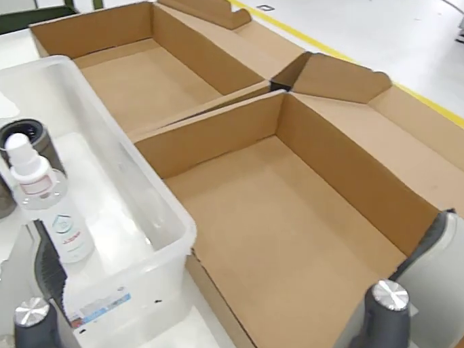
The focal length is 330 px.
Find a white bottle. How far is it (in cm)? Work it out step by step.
Position in the image: (42, 194)
Endpoints: (26, 213), (66, 182)
Apparent size = √((66 − 26)² + (213 − 182)²) = 51 px
True size ≈ 3.8 cm
Depth = focal length × true size / apparent size = 330 × 3.8 / 51 = 24.6 cm
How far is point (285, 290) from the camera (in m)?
0.312
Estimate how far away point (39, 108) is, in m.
0.393
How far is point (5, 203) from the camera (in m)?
0.339
